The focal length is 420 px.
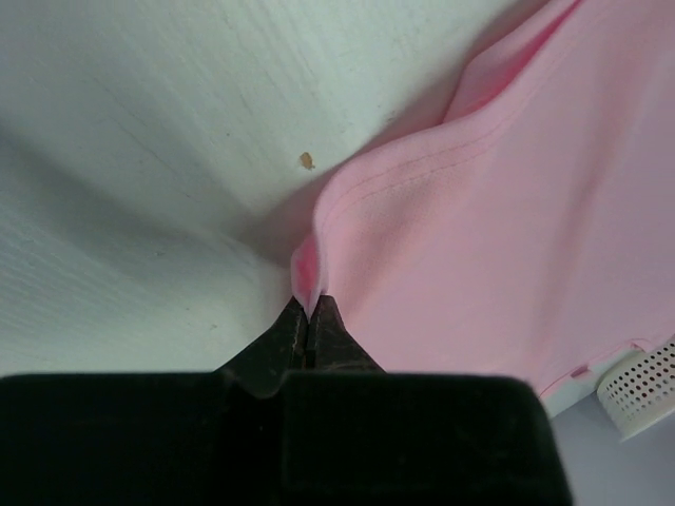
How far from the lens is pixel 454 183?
160 millimetres

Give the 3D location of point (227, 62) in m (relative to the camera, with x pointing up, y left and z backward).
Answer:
(0.046, 0.024, -0.098)

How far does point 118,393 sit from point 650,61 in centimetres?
21.0

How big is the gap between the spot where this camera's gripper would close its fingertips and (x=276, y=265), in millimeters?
21

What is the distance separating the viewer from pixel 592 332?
0.419 metres

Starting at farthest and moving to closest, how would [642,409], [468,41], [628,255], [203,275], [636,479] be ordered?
1. [636,479]
2. [642,409]
3. [628,255]
4. [203,275]
5. [468,41]

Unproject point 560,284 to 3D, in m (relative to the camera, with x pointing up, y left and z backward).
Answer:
(-0.019, -0.160, -0.285)

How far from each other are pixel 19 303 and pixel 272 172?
0.278ft

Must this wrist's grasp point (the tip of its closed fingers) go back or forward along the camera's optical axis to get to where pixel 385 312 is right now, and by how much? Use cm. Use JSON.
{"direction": "forward", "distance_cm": 6.3}

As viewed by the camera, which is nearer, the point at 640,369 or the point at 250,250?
the point at 250,250

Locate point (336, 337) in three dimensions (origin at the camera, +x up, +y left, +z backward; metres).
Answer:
(-0.020, -0.002, -0.101)

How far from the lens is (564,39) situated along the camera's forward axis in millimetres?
133

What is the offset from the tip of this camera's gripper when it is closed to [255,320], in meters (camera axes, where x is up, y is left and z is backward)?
(-0.010, 0.026, -0.026)

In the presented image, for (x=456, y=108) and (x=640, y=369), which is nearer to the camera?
(x=456, y=108)

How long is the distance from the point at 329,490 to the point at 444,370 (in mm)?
305

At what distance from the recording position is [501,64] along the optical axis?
0.427 ft

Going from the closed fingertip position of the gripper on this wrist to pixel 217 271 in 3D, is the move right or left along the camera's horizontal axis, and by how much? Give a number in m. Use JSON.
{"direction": "left", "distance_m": 0.034}

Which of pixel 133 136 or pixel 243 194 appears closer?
pixel 133 136

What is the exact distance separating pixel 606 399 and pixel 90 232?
810mm

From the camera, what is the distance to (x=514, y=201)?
0.627 feet

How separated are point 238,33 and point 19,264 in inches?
3.37

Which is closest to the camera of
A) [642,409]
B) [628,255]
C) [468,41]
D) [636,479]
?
[468,41]

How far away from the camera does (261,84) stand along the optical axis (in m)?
0.106

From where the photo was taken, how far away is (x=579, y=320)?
0.369 m

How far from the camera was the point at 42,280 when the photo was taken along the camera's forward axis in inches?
4.70

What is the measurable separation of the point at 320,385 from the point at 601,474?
96.9 cm

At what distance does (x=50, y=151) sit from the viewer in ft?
0.315
